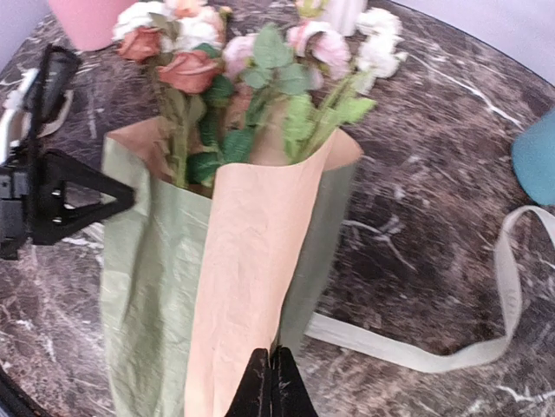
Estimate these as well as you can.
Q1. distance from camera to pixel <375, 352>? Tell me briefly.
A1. In this image, the depth of pixel <375, 352> is roughly 0.233 metres.

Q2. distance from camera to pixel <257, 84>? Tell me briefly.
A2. In this image, the depth of pixel <257, 84> is roughly 0.262 metres.

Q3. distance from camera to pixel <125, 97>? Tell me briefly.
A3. In this image, the depth of pixel <125, 97> is roughly 0.320 metres.

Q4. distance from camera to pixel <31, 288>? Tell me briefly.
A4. In this image, the depth of pixel <31, 288> is roughly 0.256 metres.

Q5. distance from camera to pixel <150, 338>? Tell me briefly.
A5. In this image, the depth of pixel <150, 338> is roughly 0.213 metres.

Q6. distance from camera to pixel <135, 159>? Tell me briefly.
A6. In this image, the depth of pixel <135, 159> is roughly 0.215 metres.

